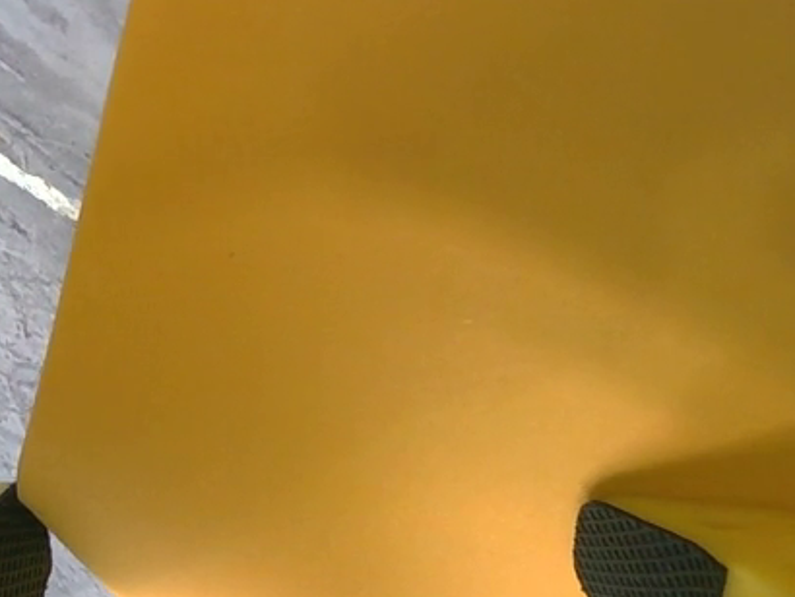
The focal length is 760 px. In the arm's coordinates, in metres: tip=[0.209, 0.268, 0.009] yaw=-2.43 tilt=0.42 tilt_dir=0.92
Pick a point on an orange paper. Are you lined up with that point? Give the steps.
Orange paper: pixel (514, 144)
Going straight down, the gripper lands at: (331, 508)
Offset right in the image ≈ 0.016 m
Offset up in the image ≈ 0.049 m
Image right, in the arm's axes = (cos(yaw), sin(yaw)) = (cos(-2.43), sin(-2.43)) = (-0.757, -0.653)
Image up, in the arm's axes = (-sin(yaw), cos(yaw)) = (0.653, -0.757)
Move = offset right × image right + offset up × image up = 0.016 × (-0.757, -0.653) + 0.049 × (0.653, -0.757) = (0.020, -0.048) m
New position = tip + move = (0.209, 0.268) + (0.020, -0.048) = (0.229, 0.220) m
Length of the move = √(0.020² + (-0.048)²) = 0.052 m
Lined up (within 0.02 m)? 0.052 ≥ 0.02, so no
